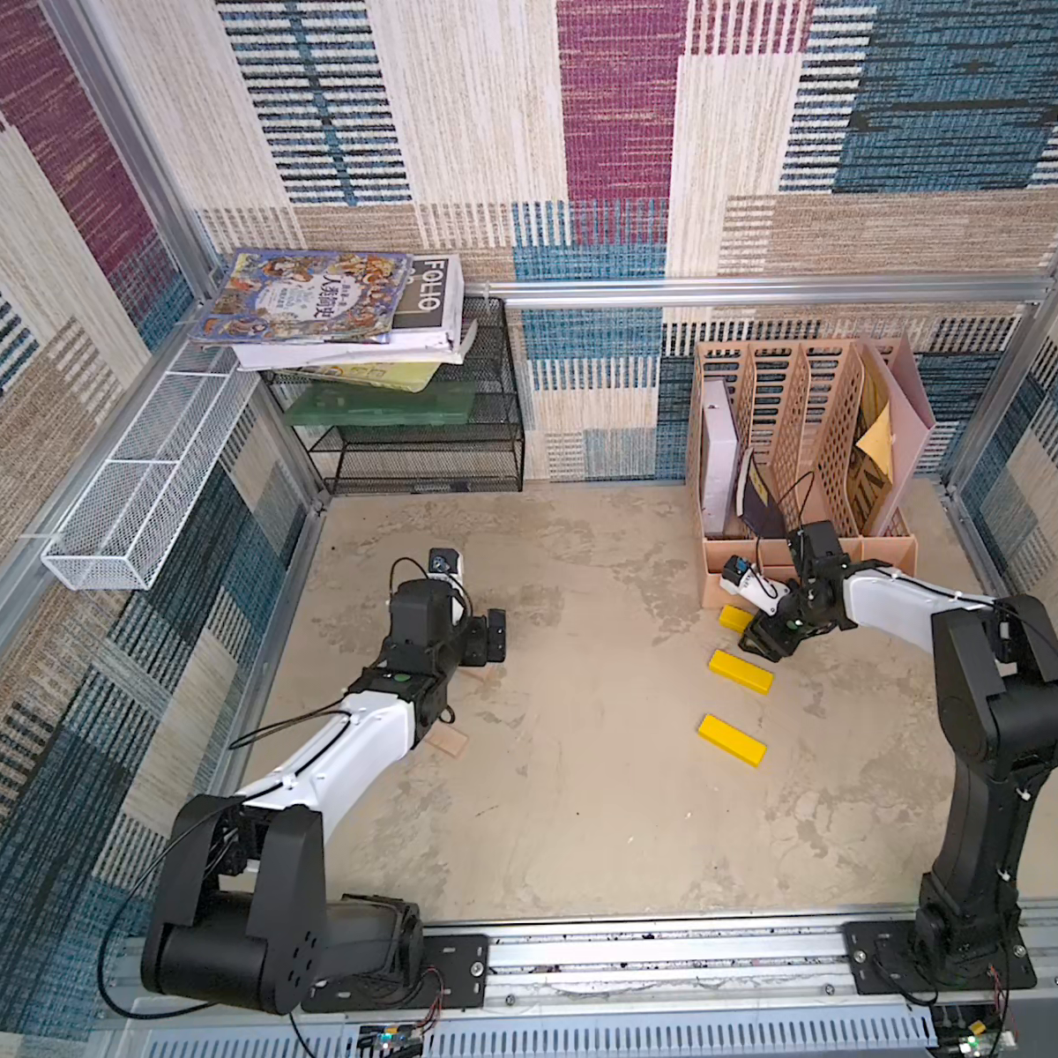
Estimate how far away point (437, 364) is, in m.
0.851
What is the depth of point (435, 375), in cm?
84.1
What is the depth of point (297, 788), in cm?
47.8
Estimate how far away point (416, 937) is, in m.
0.676
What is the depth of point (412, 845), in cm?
84.3
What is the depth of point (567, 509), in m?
1.198
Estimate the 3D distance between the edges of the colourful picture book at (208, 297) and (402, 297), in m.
0.238
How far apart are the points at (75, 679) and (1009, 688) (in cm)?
90.8
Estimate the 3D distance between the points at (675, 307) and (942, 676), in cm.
66.9
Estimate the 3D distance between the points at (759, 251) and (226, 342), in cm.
69.6
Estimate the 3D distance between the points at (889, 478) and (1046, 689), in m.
0.448
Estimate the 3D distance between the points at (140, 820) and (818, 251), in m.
1.139
